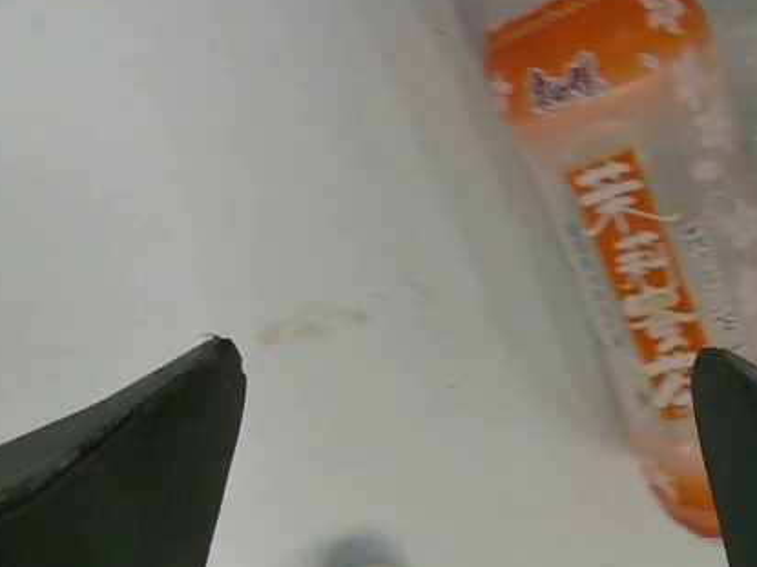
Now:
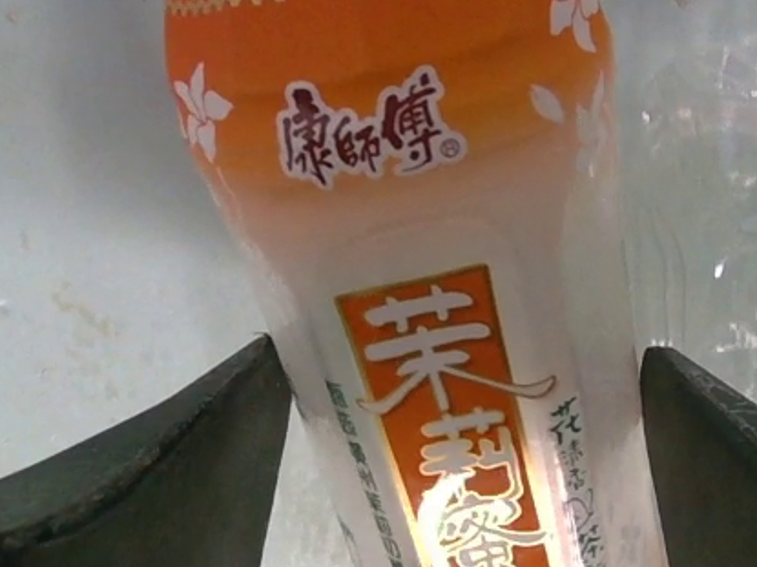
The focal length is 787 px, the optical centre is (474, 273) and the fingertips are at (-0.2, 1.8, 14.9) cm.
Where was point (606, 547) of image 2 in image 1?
[737, 321]
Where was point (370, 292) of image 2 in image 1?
[578, 167]
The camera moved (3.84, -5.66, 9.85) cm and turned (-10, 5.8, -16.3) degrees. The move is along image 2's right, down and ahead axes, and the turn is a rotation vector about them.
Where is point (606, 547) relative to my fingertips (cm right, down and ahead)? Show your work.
Same point in image 1: (737, 321)
Lens distortion: small
With the camera's turn undone = (737, 321) rotated by (10, -5.8, 16.3) degrees = (647, 244)
Parallax in y = 244 - 547 = -303 px
Pixels from centre = 244 - 273 = -29 px
Depth = (focal length * move down - pixels from centre * move ahead) / parallax = (787 * (-5.66) - (-29) * 9.85) / (-303) = (-4454.42 - (-285.65)) / (-303) = -4168.77 / (-303) = 13.8 cm
Right of the camera = (x - centre x) * depth / focal length = (606 - 474) * 13.8 / 787 = 2.3 cm
Down from the camera = (y - centre y) * depth / focal length = (547 - 273) * 13.8 / 787 = 4.8 cm
Offset = (right, down, depth) - fingertips = (2.3, 4.8, 13.8) - (-0.2, 1.8, 14.9) = (2.5, 3.0, -1.1) cm
Is that point where the fingertips would close? maybe
